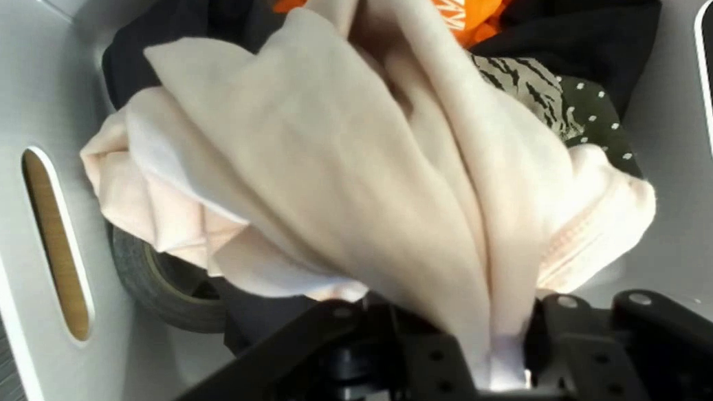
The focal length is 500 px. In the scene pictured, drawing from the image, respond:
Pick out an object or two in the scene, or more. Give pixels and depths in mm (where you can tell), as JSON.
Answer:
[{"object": "pink cloth", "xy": [346, 144]}, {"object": "dark tape roll", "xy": [176, 302], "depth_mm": 297}]

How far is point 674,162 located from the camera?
1.076 ft

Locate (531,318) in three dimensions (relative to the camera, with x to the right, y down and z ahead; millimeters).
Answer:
(42, 29, 123)

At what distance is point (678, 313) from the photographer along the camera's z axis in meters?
0.121

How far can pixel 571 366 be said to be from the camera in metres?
0.094

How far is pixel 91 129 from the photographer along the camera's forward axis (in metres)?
0.311

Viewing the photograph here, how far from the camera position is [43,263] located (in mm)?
231

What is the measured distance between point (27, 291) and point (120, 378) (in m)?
0.097

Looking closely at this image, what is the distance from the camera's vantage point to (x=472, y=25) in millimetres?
322

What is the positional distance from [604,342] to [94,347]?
0.250 m

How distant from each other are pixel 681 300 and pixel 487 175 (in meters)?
0.295

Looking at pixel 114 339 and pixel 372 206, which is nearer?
pixel 372 206

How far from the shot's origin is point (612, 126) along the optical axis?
30.1cm

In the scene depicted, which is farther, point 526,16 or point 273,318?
point 526,16

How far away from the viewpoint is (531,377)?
0.105 m

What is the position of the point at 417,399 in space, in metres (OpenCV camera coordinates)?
(0.010, 0.033, 0.084)

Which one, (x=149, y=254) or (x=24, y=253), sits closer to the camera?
(x=24, y=253)
